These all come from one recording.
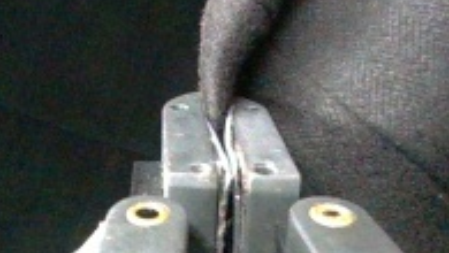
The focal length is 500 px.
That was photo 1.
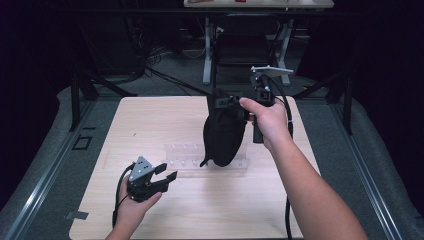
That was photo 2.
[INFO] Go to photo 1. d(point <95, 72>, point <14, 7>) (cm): 24.1
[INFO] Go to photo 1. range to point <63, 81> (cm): 115.3
